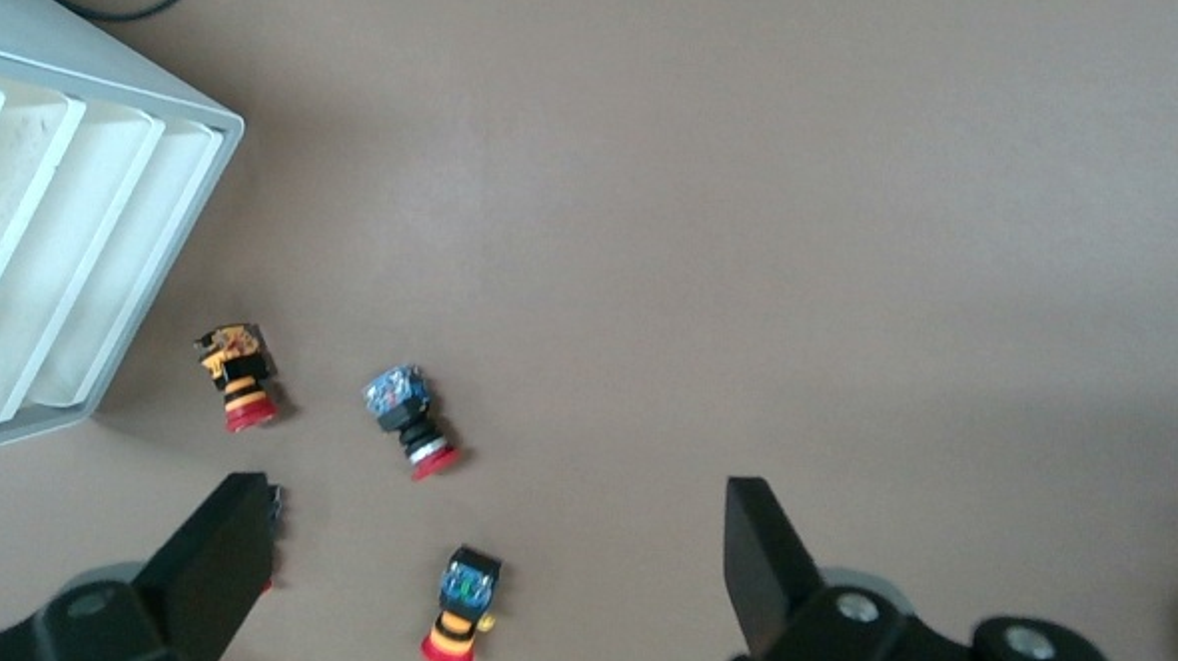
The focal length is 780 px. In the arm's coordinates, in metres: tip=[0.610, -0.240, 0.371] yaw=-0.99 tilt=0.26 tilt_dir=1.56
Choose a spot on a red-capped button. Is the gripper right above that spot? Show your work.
Red-capped button: at (466, 610)
Where the gripper would land: (652, 346)
Error right in the picture ≈ -0.130 m
Error up in the picture ≈ -0.178 m
Picture right, in the arm's axes = (cos(yaw), sin(yaw)) = (cos(-0.99), sin(-0.99)) = (0.549, -0.836)
Picture up, in the arm's axes = (-sin(yaw), cos(yaw)) = (0.836, 0.549)
Move = error right × picture right + error up × picture up = -0.130 × (0.549, -0.836) + (-0.178) × (0.836, 0.549) = (-0.220, 0.011) m
New position = tip + move = (0.610, -0.240) + (-0.220, 0.011) = (0.390, -0.229) m
Length of the move = √((-0.220)² + 0.011²) = 0.220 m
Lined up (within 0.02 m)? 0.220 ≥ 0.02, so no
